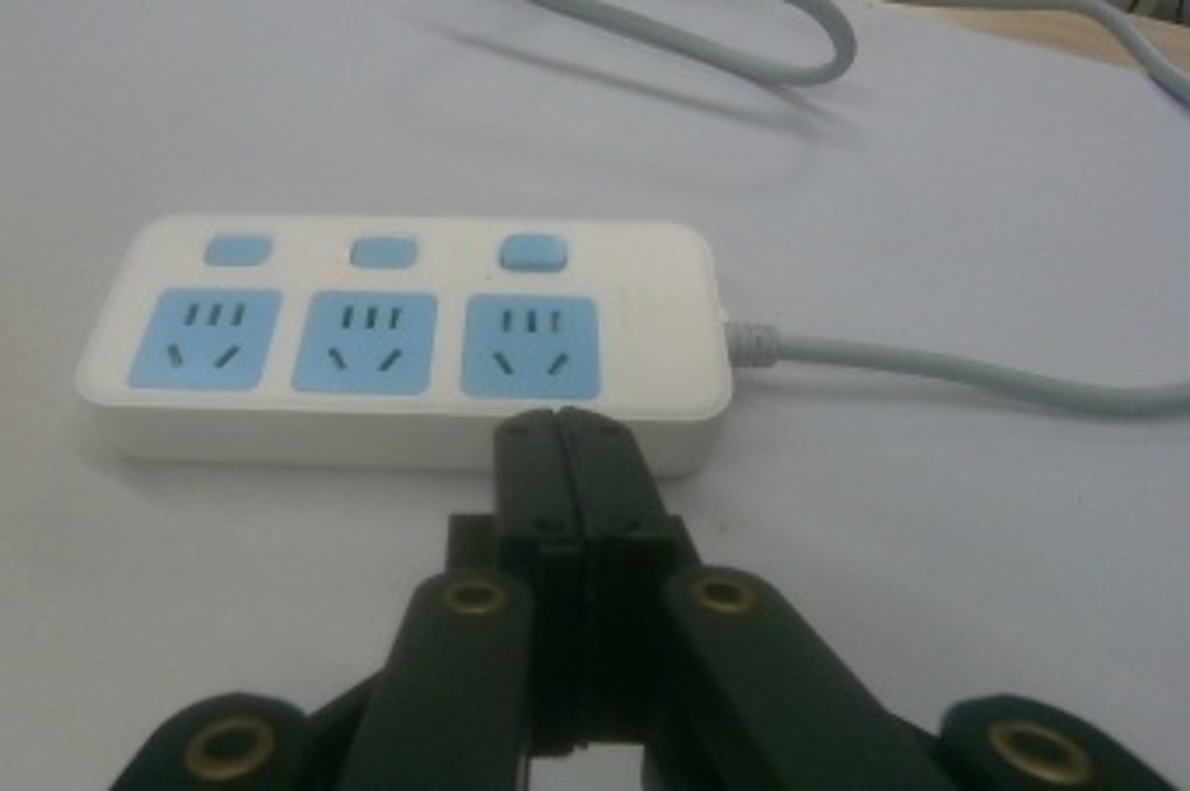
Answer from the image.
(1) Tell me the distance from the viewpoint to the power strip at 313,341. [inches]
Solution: Depth: 7.7 in.
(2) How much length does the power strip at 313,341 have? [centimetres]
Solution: Roughly 16.3 cm at its longest.
